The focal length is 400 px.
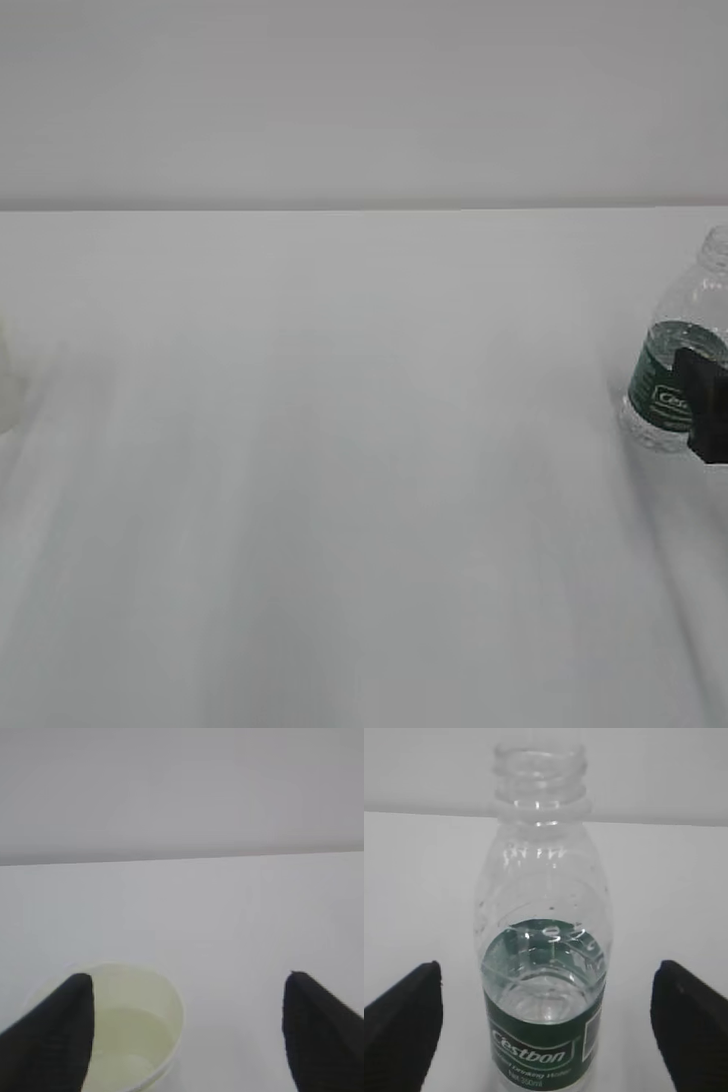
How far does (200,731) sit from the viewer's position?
406 millimetres

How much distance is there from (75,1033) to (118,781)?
1.212 ft

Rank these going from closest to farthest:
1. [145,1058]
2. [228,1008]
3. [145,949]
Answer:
1. [145,1058]
2. [228,1008]
3. [145,949]

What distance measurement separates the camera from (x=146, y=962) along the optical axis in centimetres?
33.5

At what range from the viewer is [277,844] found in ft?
1.683

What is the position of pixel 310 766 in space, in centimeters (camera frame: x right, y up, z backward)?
(14.3, 16.0, -44.7)

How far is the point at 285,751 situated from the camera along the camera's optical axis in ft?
1.418

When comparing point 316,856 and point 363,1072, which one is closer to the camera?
point 363,1072

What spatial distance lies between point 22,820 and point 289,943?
0.310 metres

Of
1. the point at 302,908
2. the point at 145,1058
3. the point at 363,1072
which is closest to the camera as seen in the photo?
the point at 363,1072

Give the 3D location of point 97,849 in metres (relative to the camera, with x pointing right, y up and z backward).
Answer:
(-0.101, 0.072, -0.480)

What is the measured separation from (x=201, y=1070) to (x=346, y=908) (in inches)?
9.22

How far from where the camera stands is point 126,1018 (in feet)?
0.740

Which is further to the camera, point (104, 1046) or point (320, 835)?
point (320, 835)

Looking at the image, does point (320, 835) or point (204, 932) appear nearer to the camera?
point (204, 932)

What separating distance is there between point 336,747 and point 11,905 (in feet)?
1.235

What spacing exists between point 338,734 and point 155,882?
0.250 metres

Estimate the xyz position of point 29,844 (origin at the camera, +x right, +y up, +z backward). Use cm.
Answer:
(-17.5, 7.6, -46.4)

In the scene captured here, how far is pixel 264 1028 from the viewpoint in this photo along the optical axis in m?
0.286

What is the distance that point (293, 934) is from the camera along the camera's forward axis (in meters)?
0.370

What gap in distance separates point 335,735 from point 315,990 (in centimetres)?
40.5

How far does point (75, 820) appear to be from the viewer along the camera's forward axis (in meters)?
0.452

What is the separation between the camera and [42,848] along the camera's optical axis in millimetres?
469
